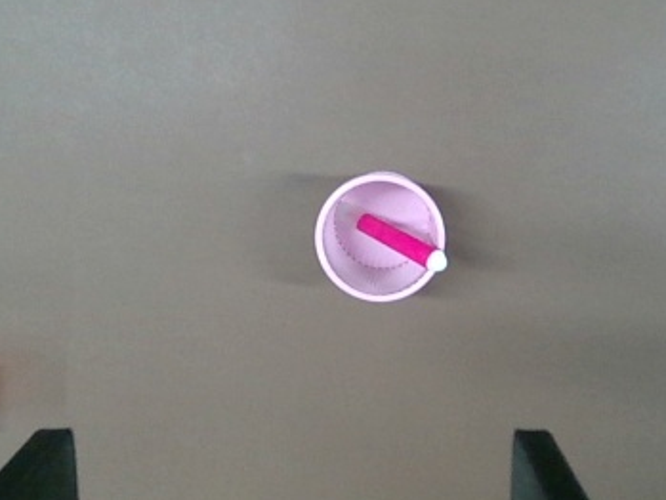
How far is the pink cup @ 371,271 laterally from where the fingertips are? Right by 0.033m
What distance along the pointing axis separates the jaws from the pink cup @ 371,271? 0.424m
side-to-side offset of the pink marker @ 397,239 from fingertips Right by 0.050m
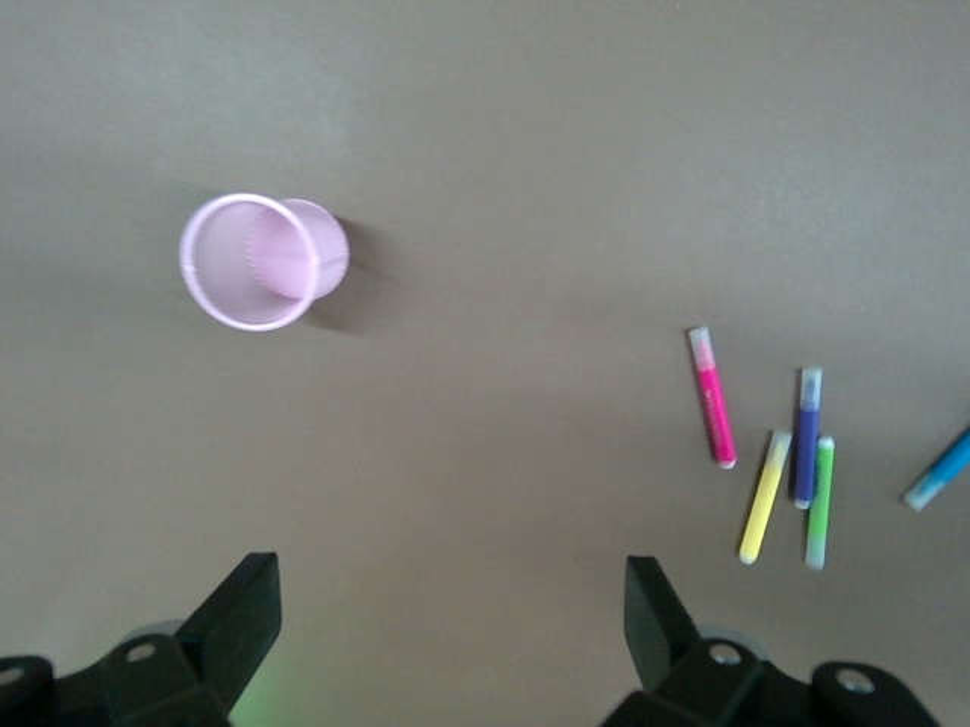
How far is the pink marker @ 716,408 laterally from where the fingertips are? Right by 0.205m
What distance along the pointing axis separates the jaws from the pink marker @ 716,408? 0.344m
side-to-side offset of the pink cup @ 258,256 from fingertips Left by 0.173m
